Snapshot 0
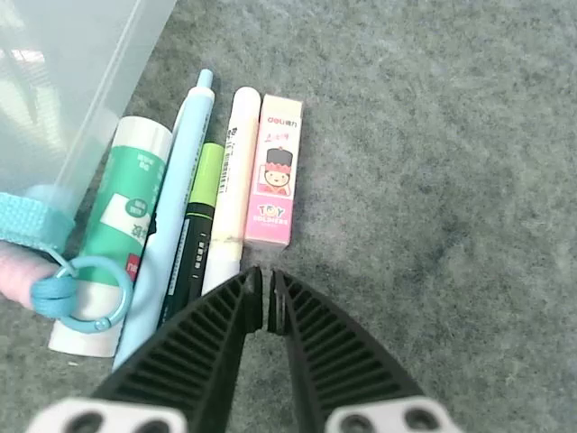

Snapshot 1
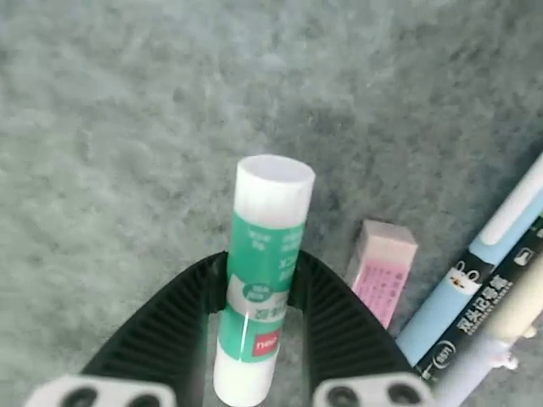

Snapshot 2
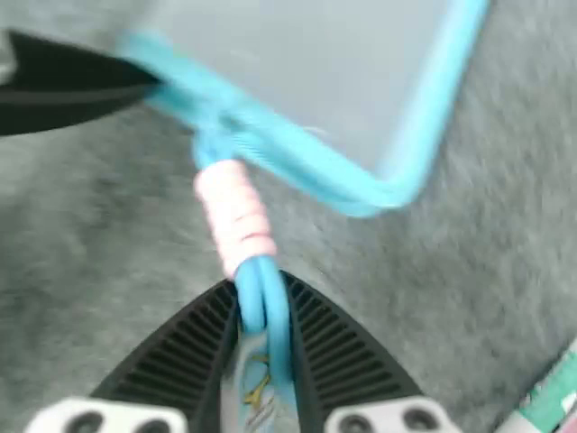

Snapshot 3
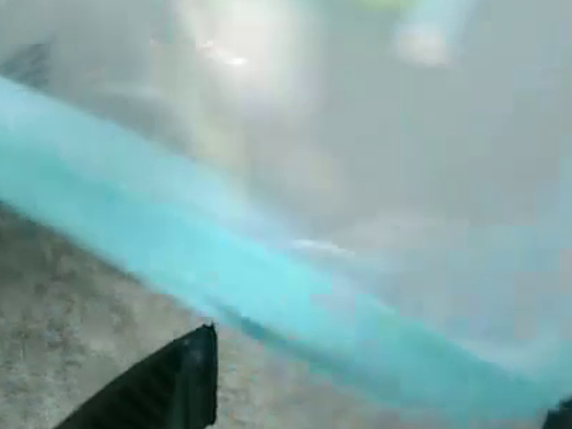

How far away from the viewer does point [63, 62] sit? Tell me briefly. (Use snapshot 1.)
Somewhere near 0.119 meters.
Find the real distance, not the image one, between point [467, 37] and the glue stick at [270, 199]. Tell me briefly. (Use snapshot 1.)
Close to 0.081 meters.
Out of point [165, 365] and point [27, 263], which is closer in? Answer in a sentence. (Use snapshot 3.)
The nearer one is point [165, 365].
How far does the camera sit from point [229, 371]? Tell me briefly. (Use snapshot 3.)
Looks like 0.232 meters.
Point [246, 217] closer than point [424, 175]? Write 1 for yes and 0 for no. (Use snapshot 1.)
1
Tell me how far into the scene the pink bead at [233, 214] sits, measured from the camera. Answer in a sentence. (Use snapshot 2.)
I'd say 0.123 meters.
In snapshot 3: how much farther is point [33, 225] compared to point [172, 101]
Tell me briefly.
About 0.045 meters further away.
